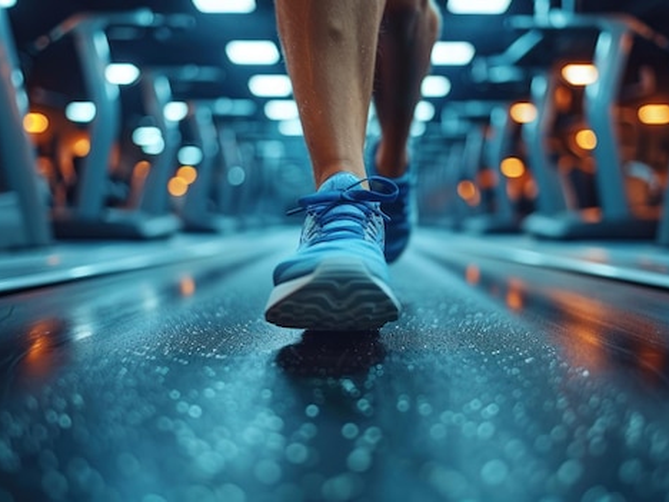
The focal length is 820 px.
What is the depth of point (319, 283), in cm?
65.7
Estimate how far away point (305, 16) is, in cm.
73.7
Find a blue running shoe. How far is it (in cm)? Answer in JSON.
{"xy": [338, 262], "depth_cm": 66.2}
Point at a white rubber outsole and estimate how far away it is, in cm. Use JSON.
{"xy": [333, 299], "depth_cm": 66.3}
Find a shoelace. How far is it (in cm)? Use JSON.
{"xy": [348, 198], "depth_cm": 72.0}
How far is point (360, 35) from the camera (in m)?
0.76
